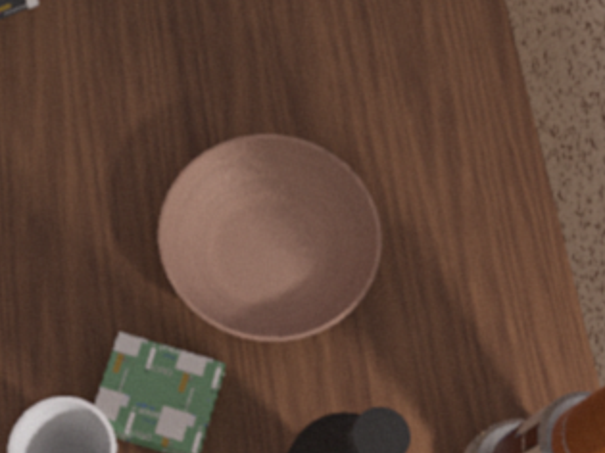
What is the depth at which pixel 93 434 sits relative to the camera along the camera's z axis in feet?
2.547

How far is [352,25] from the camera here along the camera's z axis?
997 millimetres

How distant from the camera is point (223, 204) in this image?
0.907 meters

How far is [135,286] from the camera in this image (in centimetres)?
87.6

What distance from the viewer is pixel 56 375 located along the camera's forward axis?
840 millimetres

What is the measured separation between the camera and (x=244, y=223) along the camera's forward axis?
90.5 centimetres

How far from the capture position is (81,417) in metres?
0.751
